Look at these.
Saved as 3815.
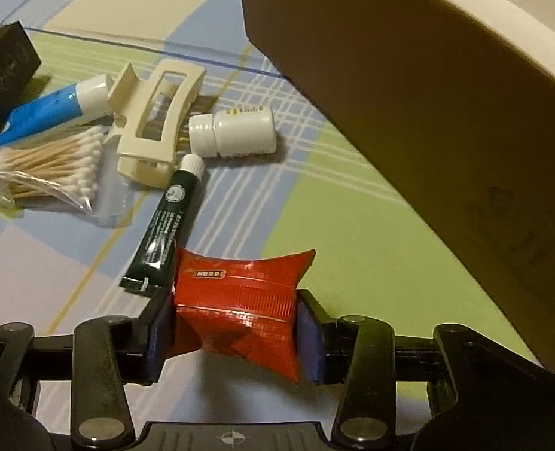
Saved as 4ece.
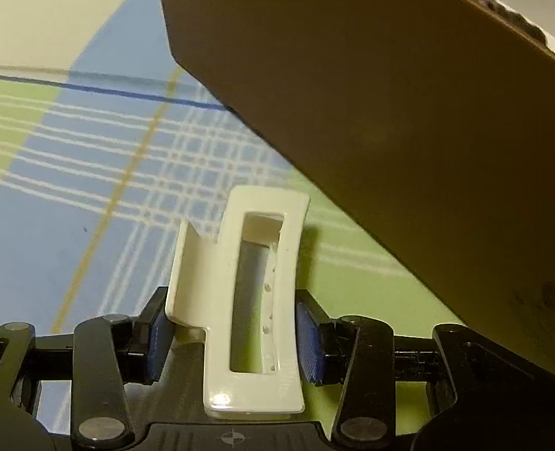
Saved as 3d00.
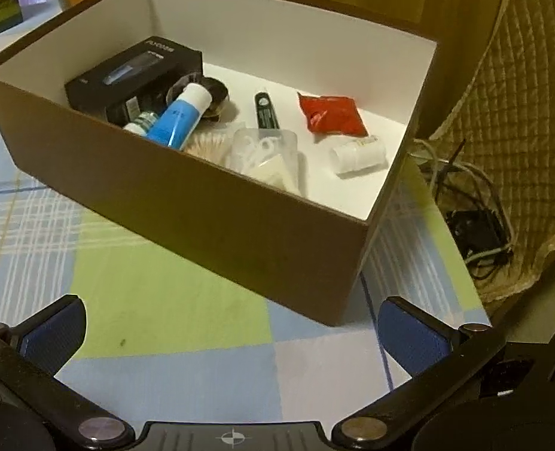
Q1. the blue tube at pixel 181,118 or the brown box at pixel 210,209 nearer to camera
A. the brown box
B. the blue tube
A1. A

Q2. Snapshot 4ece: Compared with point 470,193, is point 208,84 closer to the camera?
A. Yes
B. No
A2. B

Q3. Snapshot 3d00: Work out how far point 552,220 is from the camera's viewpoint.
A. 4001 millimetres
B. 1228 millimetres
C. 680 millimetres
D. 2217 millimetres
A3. C

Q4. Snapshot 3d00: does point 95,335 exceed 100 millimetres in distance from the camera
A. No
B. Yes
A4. B

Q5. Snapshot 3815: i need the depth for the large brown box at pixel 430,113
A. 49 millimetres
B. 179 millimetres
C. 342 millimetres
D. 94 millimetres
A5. B

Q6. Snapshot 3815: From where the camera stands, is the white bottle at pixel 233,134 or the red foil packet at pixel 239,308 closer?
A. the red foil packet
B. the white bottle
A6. A

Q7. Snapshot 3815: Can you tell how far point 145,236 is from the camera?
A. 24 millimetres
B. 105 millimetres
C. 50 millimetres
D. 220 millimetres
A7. D

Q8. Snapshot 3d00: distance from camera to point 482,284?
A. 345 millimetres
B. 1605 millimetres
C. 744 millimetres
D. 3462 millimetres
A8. C

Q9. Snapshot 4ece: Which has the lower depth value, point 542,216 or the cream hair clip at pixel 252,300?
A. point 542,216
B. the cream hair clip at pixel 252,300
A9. A

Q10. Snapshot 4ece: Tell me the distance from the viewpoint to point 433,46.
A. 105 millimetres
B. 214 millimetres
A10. A

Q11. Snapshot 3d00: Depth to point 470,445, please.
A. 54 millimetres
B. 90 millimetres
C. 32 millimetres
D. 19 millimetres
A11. A

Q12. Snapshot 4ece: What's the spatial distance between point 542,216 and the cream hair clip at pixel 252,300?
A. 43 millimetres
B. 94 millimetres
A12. B

